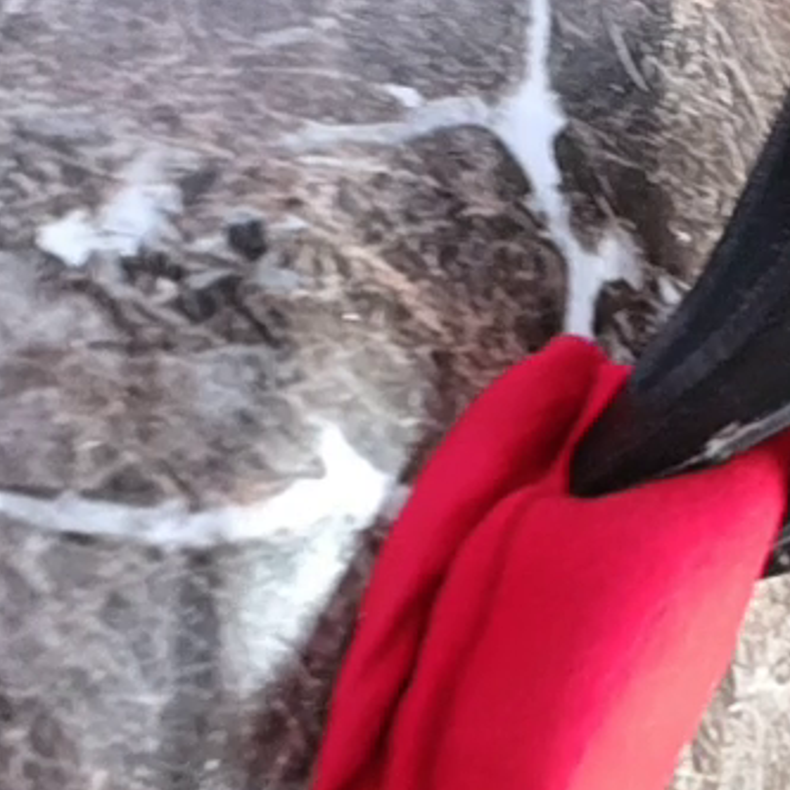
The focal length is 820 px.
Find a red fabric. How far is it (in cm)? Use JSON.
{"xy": [542, 646], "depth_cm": 8.3}
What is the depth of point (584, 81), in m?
0.131
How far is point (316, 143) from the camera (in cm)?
10.2
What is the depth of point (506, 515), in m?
0.096
